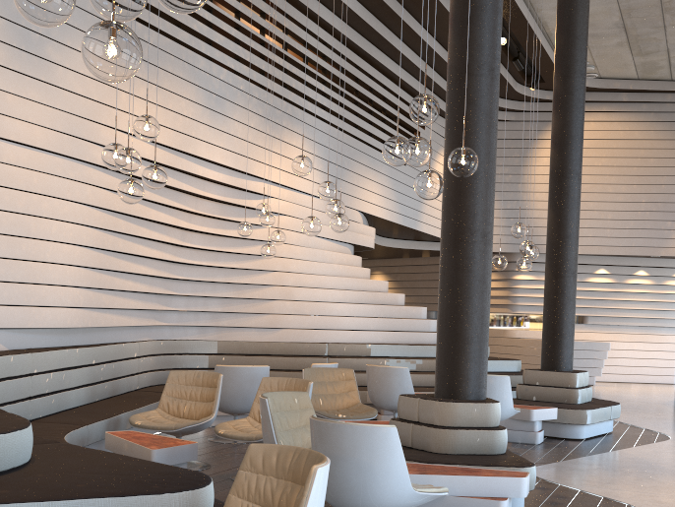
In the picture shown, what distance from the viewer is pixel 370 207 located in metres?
13.9

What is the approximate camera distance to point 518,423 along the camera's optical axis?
8.99 meters

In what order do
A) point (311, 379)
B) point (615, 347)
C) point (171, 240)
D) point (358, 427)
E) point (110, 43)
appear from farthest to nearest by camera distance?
point (615, 347), point (171, 240), point (311, 379), point (358, 427), point (110, 43)

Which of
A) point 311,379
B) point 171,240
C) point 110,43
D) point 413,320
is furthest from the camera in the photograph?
point 413,320

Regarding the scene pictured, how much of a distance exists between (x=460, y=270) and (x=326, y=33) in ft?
23.4

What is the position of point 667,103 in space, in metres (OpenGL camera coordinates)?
(6.63, 2.97, -17.73)

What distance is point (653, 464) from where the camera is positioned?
7802mm

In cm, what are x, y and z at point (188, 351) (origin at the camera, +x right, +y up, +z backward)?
(-182, -120, -1054)

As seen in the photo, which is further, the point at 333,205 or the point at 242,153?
the point at 242,153

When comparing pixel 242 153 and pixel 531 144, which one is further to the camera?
pixel 531 144

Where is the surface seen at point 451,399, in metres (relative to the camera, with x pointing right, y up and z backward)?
(0.80, -1.03, -6.04)

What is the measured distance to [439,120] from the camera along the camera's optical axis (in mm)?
17246

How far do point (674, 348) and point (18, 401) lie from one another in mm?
15974

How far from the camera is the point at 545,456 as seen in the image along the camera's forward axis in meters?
8.11

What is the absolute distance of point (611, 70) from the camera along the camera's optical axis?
1704cm

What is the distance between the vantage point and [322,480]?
2958 mm

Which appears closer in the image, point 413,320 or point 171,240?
point 171,240

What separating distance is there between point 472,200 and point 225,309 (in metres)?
5.27

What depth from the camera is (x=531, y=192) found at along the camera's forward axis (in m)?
18.1

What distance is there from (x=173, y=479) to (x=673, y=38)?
547 inches

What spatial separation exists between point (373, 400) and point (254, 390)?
149 cm

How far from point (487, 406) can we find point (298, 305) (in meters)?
5.54

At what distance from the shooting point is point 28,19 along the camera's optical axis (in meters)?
2.55
